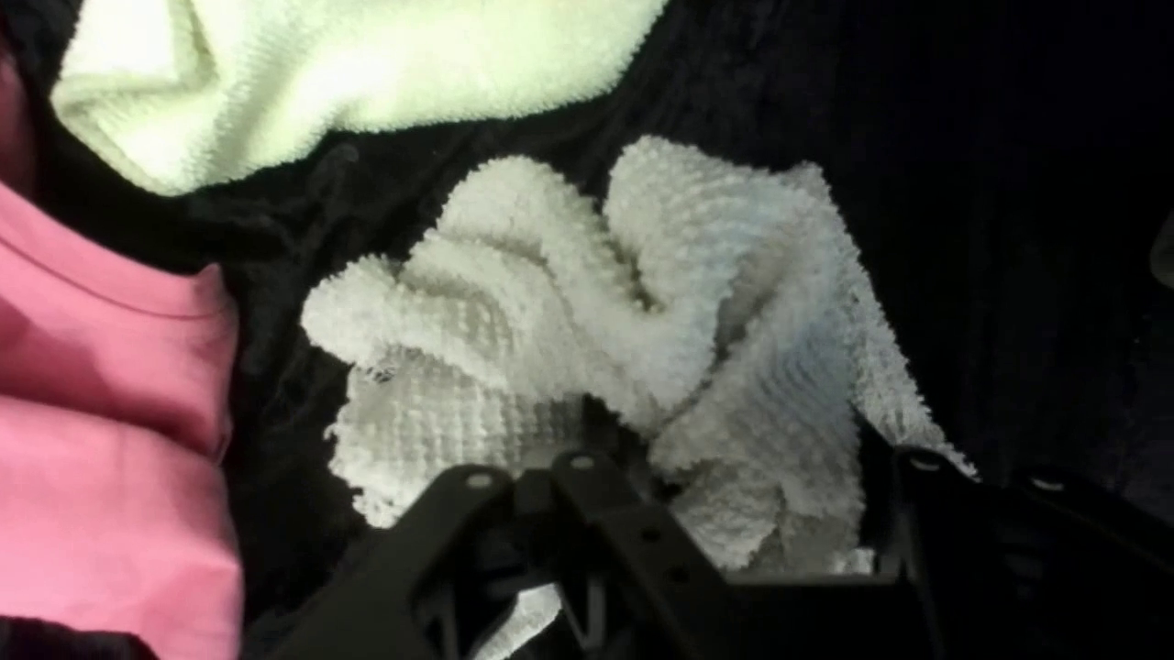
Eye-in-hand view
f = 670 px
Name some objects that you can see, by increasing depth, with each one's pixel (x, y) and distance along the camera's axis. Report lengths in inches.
1. white textured towel: [729, 316], 5.0 in
2. white textured towel: [177, 96], 6.2 in
3. pink cloth: [115, 369], 7.6 in

